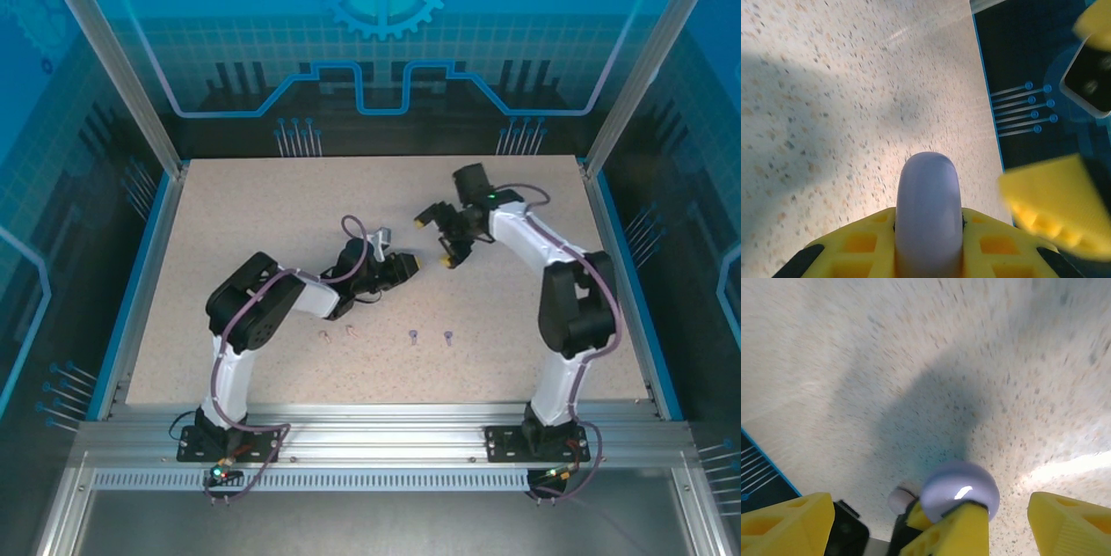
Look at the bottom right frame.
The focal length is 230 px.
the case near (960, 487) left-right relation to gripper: right
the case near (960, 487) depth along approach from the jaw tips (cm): 3
